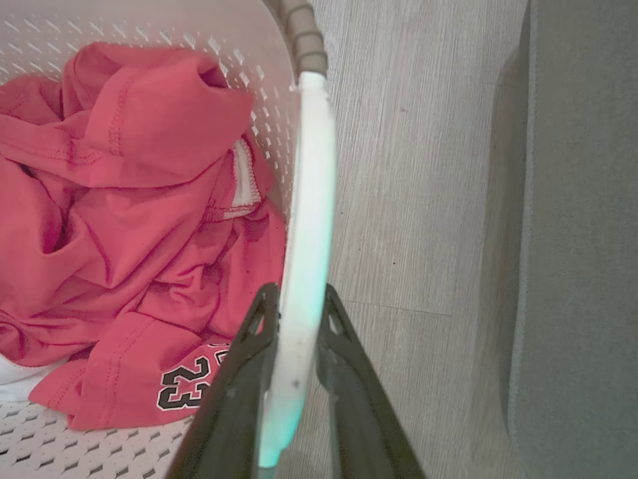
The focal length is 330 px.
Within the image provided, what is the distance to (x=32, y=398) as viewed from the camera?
16.5 centimetres

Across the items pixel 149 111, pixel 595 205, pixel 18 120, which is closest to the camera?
pixel 149 111

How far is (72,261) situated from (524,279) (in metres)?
0.338

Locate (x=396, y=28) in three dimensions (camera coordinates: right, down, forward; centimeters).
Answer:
(11.1, -30.4, 48.1)

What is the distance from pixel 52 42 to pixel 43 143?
5.4 cm

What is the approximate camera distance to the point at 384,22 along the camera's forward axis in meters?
0.481

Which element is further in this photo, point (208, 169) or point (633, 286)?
point (633, 286)

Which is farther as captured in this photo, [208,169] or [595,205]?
[595,205]

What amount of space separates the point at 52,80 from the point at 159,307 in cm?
15.0

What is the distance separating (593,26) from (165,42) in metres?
0.300

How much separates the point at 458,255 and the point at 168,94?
41.7 cm

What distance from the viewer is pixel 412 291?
0.456m

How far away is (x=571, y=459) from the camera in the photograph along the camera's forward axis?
24.2 cm

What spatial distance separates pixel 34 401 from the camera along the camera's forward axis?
0.165 m

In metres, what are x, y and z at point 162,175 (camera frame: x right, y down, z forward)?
(-0.081, -0.033, 0.164)

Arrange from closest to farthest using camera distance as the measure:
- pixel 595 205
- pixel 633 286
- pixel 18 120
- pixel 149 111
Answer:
pixel 149 111, pixel 18 120, pixel 633 286, pixel 595 205

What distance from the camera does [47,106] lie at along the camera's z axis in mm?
176

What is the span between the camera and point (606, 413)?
0.217m

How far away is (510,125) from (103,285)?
20.49 inches

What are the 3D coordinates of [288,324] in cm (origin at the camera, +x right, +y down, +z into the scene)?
(-0.8, 2.1, 8.2)

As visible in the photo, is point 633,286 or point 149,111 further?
point 633,286

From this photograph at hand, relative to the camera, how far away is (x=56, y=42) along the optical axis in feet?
0.528

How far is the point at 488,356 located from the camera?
0.454m
